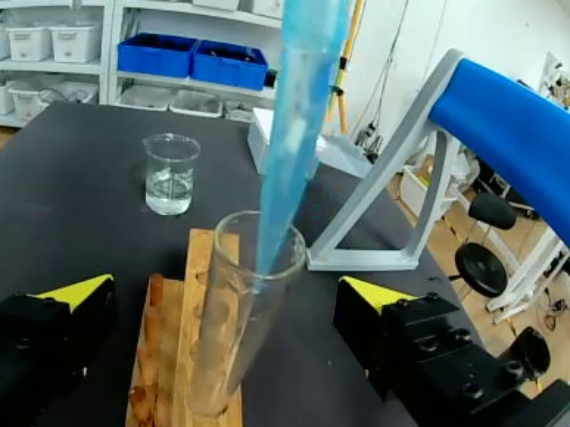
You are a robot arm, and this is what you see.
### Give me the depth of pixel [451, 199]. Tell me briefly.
Close to 6.5 feet.

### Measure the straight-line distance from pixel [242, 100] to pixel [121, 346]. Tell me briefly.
~7.1 feet

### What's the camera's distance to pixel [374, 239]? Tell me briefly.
About 1.4 feet.

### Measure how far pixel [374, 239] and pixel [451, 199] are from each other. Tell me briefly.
Approximately 6.2 feet.

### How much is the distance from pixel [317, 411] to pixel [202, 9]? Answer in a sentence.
I get 5.5 feet.

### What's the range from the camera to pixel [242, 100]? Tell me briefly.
7.1 feet.

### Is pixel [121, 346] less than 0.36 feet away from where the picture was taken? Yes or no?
no

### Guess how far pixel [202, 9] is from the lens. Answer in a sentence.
I'd estimate 4.3 feet.

